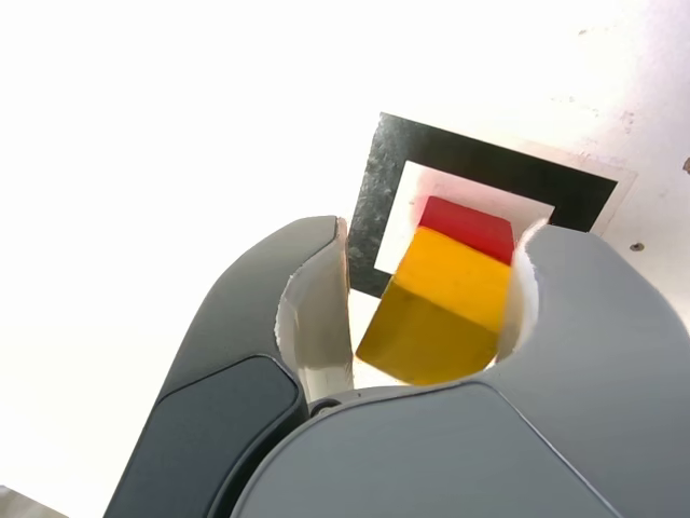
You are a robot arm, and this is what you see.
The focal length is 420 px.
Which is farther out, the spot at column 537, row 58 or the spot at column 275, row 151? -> spot at column 275, row 151
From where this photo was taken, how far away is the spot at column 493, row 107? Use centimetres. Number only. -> 17.7
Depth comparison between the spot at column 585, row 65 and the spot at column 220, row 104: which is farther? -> spot at column 220, row 104
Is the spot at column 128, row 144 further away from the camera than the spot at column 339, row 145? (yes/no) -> yes
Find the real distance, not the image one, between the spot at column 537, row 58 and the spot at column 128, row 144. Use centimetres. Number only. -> 21.5
